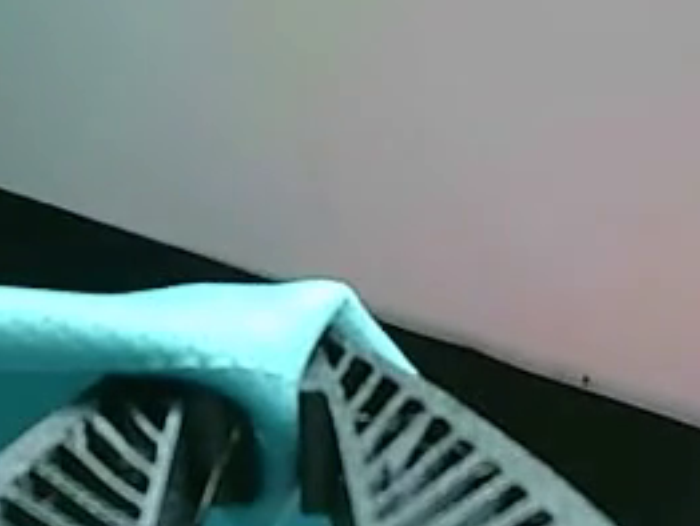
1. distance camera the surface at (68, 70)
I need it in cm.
41.8cm
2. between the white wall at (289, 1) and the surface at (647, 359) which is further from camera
The surface at (647, 359)
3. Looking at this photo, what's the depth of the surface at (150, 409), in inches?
4.7in
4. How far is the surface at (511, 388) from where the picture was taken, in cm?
48.9cm
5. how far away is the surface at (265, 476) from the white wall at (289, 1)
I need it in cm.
26.9cm
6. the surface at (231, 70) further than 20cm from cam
Yes
